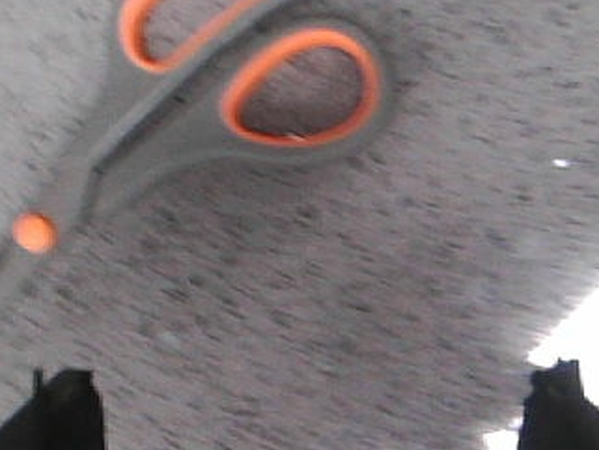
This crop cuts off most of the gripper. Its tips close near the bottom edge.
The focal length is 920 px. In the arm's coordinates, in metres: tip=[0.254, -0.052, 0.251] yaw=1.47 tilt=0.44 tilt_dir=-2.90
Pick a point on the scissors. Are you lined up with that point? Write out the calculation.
Scissors: pixel (159, 122)
Going straight down, the gripper lands at: (375, 329)
Error right in the picture ≈ -0.062 m
Error up in the picture ≈ 0.055 m
Picture right, in the arm's axes = (cos(yaw), sin(yaw)) = (cos(1.47), sin(1.47)) = (0.101, 0.995)
Picture up, in the arm's axes = (-sin(yaw), cos(yaw)) = (-0.995, 0.101)
Move = error right * picture right + error up * picture up = -0.062 * (0.101, 0.995) + 0.055 * (-0.995, 0.101) = (-0.061, -0.056) m
Target = tip + move = (0.254, -0.052) + (-0.061, -0.056) = (0.193, -0.108) m
Length of the move = sqrt((-0.061)^2 + (-0.056)^2) = 0.083 m
Lined up (within 0.02 m)? 0.083 >= 0.02, so no
